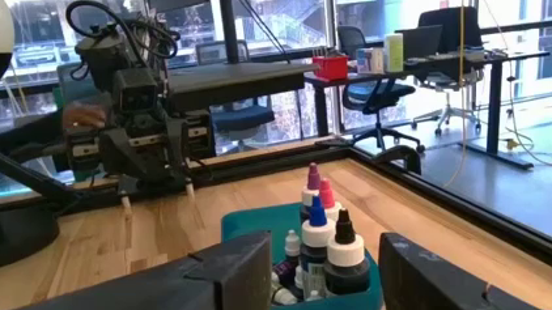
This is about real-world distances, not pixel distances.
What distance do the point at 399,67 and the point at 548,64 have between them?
9.407 ft

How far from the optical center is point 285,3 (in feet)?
11.43

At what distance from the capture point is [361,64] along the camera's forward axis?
2.56 meters

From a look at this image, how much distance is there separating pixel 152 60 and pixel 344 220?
25.67 inches

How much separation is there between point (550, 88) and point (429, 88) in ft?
6.43

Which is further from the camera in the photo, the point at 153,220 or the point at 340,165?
the point at 340,165

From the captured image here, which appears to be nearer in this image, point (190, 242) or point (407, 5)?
point (190, 242)

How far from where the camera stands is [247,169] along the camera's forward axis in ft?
2.60

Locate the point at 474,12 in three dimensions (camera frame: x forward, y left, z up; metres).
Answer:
(3.289, -1.539, 1.103)

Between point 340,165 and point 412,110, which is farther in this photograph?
point 412,110

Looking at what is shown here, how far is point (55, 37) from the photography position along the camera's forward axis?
3.01 m

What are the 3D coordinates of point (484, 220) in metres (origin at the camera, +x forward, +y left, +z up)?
(0.492, -0.248, -0.078)

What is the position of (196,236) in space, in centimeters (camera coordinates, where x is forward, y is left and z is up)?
(57.1, 10.6, -11.0)

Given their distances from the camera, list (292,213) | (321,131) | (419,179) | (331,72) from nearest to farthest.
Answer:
(292,213), (419,179), (331,72), (321,131)

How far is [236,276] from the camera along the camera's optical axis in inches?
2.97

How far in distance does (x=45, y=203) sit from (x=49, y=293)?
0.938 feet

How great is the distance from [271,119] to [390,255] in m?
2.96

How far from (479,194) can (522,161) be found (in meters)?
0.65

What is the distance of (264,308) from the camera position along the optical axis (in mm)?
91

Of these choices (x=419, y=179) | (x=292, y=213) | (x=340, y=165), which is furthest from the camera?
(x=340, y=165)

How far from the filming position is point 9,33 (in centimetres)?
57.2

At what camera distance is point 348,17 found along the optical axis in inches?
143.27

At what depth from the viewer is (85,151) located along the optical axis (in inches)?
20.49
